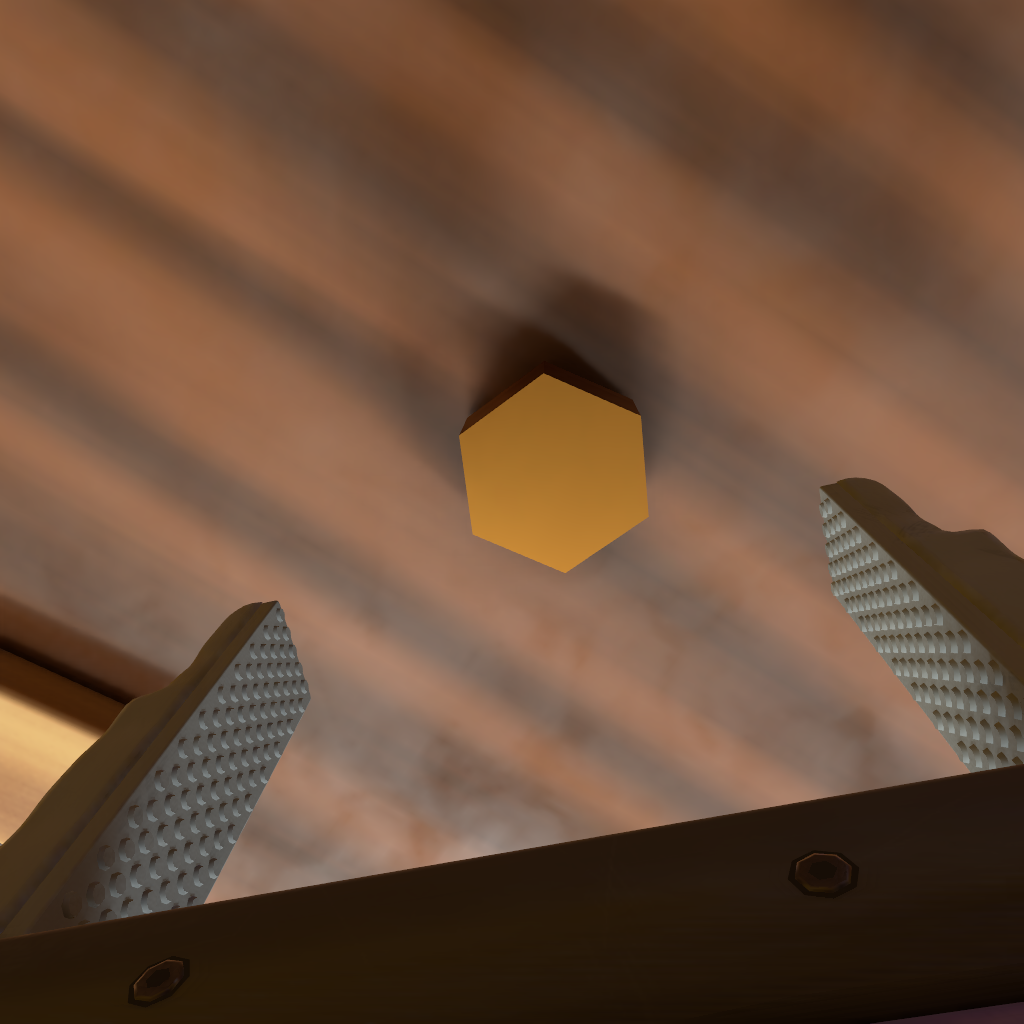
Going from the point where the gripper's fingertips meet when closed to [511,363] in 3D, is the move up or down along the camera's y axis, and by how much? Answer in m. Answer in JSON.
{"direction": "up", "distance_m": 0.056}

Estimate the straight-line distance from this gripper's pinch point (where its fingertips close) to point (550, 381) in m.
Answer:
0.054

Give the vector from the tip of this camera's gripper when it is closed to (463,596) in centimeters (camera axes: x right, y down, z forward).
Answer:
(-2.2, 0.6, 6.6)

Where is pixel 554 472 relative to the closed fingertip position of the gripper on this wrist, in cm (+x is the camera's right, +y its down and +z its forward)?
(0.2, -2.7, 3.2)

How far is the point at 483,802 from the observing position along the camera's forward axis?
27.0 cm

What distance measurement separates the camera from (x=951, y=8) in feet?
0.668

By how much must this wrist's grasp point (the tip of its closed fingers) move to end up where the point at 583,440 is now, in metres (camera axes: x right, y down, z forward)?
(0.009, -0.035, 0.029)

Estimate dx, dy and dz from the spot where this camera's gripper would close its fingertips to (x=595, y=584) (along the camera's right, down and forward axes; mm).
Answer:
(15, 2, 64)

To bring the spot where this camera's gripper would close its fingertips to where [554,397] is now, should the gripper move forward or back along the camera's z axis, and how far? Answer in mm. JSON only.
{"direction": "forward", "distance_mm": 27}

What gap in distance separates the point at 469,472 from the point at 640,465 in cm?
4.1

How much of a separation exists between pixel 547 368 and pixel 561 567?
0.049 m

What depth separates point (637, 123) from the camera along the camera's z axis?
0.700 feet

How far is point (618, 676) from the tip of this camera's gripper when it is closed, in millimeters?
80

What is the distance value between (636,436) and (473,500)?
0.139ft

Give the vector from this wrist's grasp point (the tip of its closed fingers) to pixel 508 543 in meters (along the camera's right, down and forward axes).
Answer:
(-0.009, -0.010, 0.038)

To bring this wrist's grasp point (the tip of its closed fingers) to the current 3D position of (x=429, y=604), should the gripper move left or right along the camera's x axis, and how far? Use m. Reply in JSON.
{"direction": "left", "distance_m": 0.031}

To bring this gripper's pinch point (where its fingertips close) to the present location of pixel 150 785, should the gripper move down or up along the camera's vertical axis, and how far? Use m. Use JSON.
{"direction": "down", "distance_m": 0.021}

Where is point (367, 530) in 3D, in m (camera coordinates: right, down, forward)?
(-0.040, 0.005, 0.246)

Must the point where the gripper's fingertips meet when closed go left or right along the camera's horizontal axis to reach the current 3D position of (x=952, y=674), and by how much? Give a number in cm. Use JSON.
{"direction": "right", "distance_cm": 5.0}

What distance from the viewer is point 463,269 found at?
0.225 m
